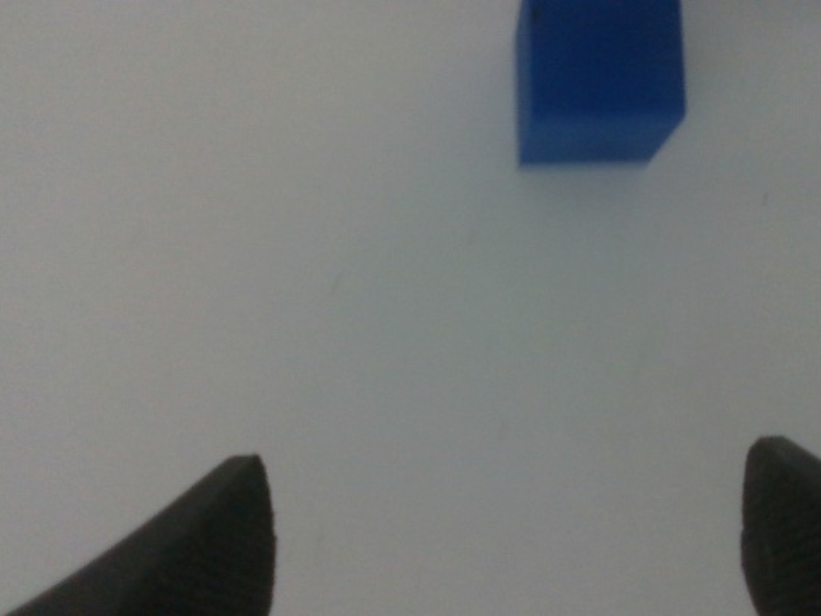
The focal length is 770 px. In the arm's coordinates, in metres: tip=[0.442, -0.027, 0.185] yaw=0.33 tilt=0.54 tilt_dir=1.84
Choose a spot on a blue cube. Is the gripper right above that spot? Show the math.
Blue cube: at (601, 96)
Spot straight below the gripper: (495, 460)
Error right in the picture ≈ 0.037 m
Error up in the picture ≈ 0.113 m
Picture right, in the arm's axes = (cos(yaw), sin(yaw)) = (cos(0.33), sin(0.33)) = (0.946, 0.324)
Picture up, in the arm's axes = (-sin(yaw), cos(yaw)) = (-0.324, 0.946)
Move = error right × picture right + error up × picture up = 0.037 × (0.946, 0.324) + 0.113 × (-0.324, 0.946) = (-0.002, 0.119) m
Goal = tip + move = (0.442, -0.027) + (-0.002, 0.119) = (0.440, 0.092) m
Length of the move = √((-0.002)² + 0.119²) = 0.119 m
Lined up (within 0.02 m)? 0.119 ≥ 0.02, so no
